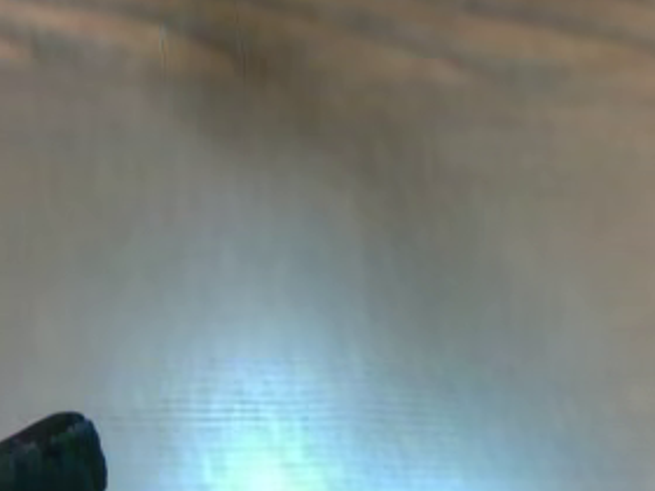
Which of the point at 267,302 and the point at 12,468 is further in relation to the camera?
the point at 267,302

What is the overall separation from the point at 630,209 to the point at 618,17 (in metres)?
0.064

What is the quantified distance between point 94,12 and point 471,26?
4.51 inches

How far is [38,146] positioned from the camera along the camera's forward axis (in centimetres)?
24.2

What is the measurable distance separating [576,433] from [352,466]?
7.5cm

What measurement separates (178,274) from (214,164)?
0.035 m

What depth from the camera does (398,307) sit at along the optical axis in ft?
0.809

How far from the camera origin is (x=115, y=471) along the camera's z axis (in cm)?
25.3

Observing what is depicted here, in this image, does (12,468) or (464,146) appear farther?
(464,146)

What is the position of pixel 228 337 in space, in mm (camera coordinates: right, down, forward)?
(-29, 28, 248)

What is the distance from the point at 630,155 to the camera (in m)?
0.240

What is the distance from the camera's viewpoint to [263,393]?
0.820 feet

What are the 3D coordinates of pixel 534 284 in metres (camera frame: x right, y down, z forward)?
(0.068, 0.013, 0.245)

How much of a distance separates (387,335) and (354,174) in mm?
53

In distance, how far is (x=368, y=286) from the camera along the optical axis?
246mm

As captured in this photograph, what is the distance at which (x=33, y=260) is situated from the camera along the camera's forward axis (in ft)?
0.807

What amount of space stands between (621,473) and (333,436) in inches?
3.88

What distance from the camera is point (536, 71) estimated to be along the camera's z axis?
9.34 inches

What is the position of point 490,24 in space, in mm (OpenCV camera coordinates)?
(52, -71, 236)

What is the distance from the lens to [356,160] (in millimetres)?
241

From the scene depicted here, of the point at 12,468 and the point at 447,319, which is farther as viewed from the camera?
the point at 447,319
